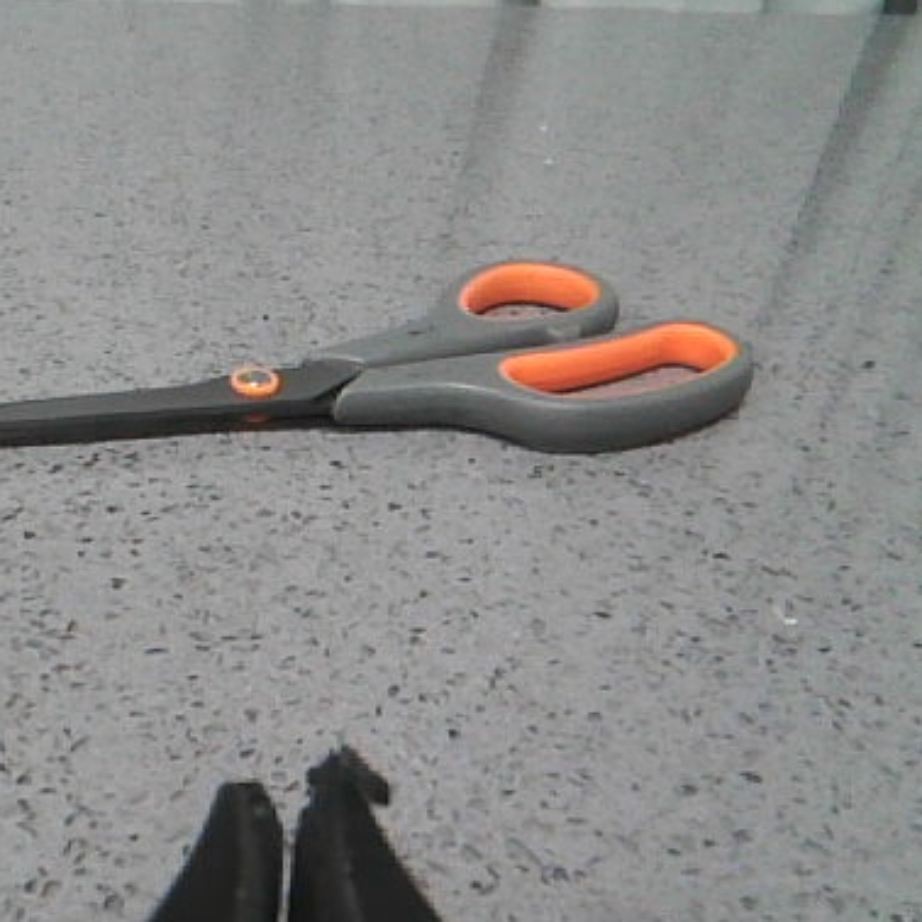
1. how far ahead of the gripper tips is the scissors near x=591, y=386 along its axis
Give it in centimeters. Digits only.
17.5
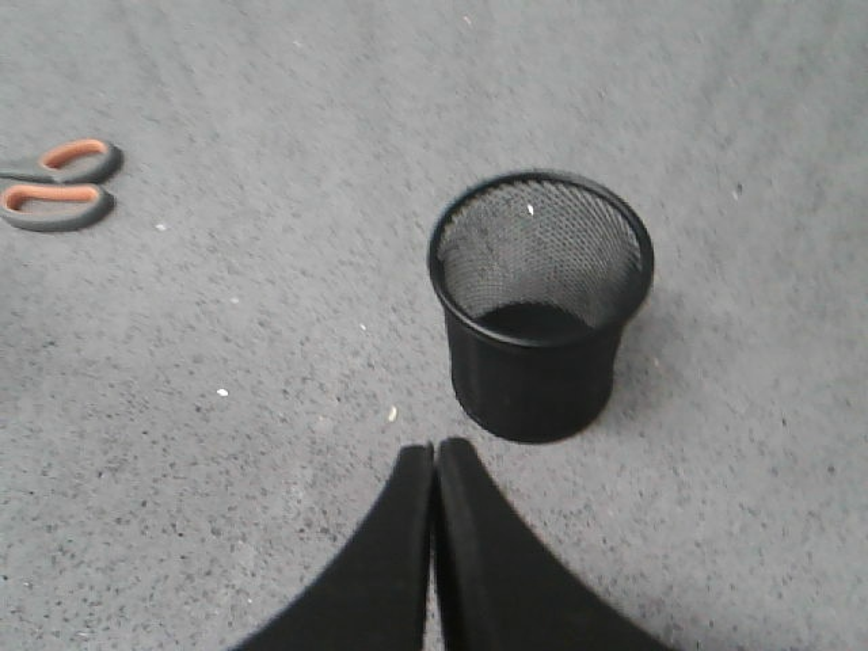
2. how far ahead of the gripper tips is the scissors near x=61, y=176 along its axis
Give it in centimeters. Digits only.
35.4
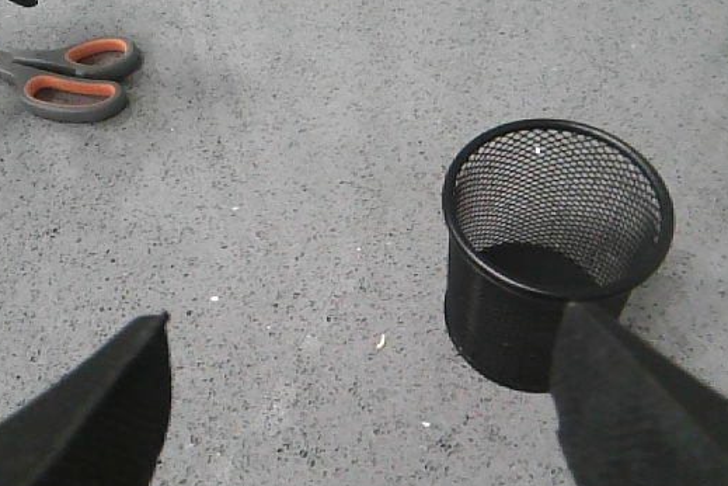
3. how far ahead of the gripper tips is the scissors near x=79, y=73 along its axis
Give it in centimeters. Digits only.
36.1
